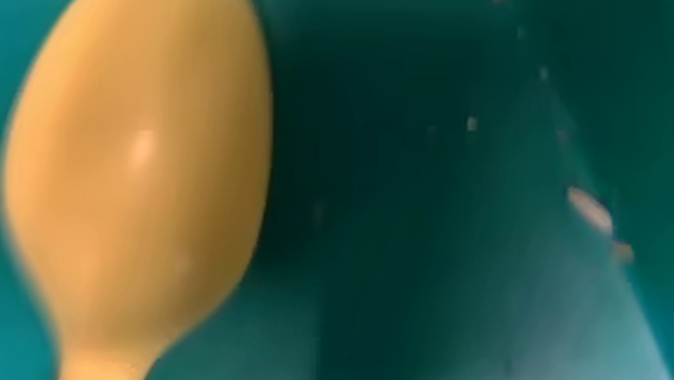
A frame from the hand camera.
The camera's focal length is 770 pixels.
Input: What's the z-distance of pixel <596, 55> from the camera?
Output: 9.5 cm
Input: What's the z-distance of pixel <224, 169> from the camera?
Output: 9.4 cm
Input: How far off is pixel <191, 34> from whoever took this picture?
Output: 9.1 cm
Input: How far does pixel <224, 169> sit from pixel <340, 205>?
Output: 1.8 cm
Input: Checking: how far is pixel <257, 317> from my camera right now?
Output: 10.9 cm
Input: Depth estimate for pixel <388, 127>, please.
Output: 10.2 cm
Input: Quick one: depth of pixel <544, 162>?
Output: 10.2 cm
